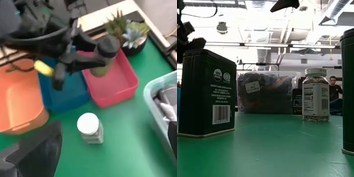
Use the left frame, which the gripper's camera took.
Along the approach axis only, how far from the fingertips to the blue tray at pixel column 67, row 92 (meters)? It's 0.415 m.
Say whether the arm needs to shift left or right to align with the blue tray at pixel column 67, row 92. Left, that's it.
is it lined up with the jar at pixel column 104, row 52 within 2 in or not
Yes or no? Yes
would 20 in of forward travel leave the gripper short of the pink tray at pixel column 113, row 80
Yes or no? No
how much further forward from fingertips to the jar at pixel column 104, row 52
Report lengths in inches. 10.3 in.
